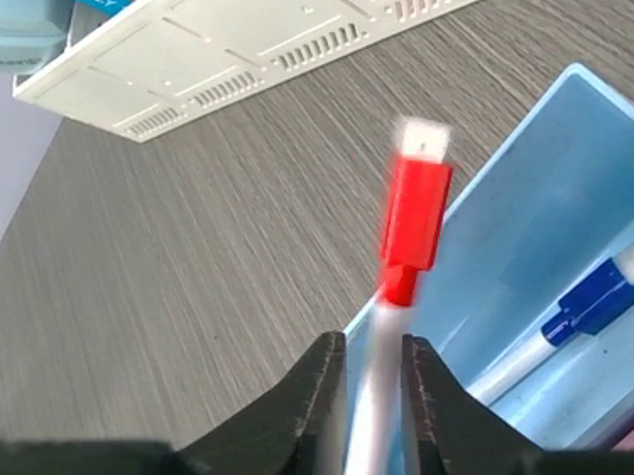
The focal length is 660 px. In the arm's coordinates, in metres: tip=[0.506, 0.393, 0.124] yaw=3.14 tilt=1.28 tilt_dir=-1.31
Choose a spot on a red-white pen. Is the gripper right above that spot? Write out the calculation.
Red-white pen: at (399, 225)
Going straight down, the gripper lands at: (380, 349)
Error right in the picture ≈ 0.016 m
Error up in the picture ≈ 0.022 m
Picture right, in the arm's axes = (cos(yaw), sin(yaw)) = (cos(3.14), sin(3.14)) = (-1.000, 0.002)
Picture up, in the arm's axes = (-sin(yaw), cos(yaw)) = (-0.002, -1.000)
Move = error right × picture right + error up × picture up = 0.016 × (-1.000, 0.002) + 0.022 × (-0.002, -1.000) = (-0.016, -0.022) m
Target = tip + move = (0.506, 0.393) + (-0.016, -0.022) = (0.490, 0.371) m
Distance to move = √((-0.016)² + (-0.022)²) = 0.027 m
Lined up (within 0.02 m)? 0.027 ≥ 0.02, so no
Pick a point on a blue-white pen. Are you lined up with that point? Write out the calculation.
Blue-white pen: at (568, 322)
Going straight down, the gripper lands at: (380, 349)
Error right in the picture ≈ 0.008 m
Error up in the picture ≈ 0.020 m
Picture right, in the arm's axes = (cos(yaw), sin(yaw)) = (cos(3.14), sin(3.14)) = (-1.000, 0.002)
Picture up, in the arm's axes = (-sin(yaw), cos(yaw)) = (-0.002, -1.000)
Move = error right × picture right + error up × picture up = 0.008 × (-1.000, 0.002) + 0.020 × (-0.002, -1.000) = (-0.008, -0.020) m
Target = tip + move = (0.506, 0.393) + (-0.008, -0.020) = (0.498, 0.373) m
Distance to move = √((-0.008)² + (-0.020)²) = 0.022 m
Lined up (within 0.02 m)? 0.022 ≥ 0.02, so no
